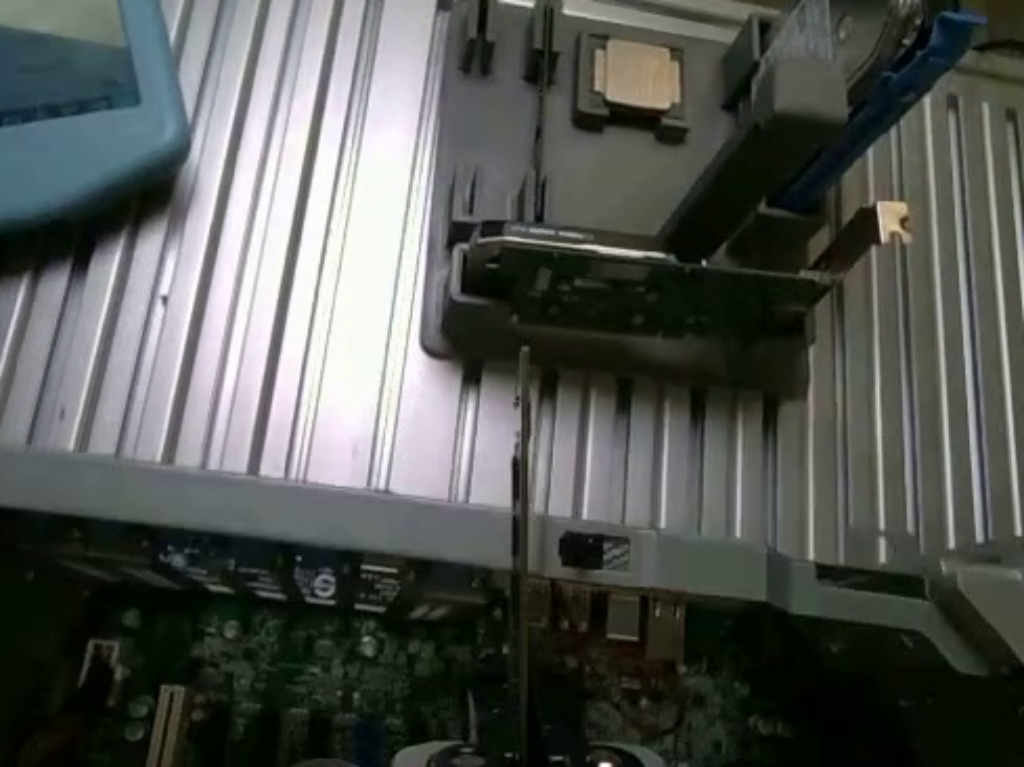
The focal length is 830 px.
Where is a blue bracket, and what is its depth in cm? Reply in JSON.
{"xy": [909, 80], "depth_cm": 32.6}
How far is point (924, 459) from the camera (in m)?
0.436
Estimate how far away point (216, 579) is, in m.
0.301
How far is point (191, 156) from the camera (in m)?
0.423
